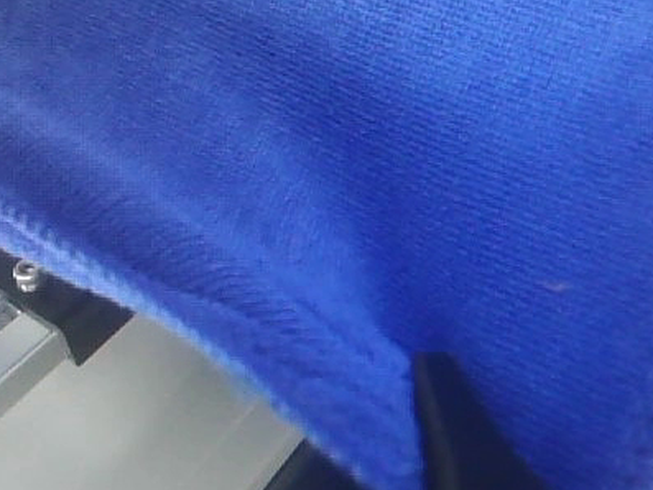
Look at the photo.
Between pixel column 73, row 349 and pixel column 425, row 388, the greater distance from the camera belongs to pixel column 73, row 349.
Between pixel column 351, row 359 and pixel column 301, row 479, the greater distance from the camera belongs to pixel column 351, row 359.
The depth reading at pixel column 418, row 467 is 0.090 m.
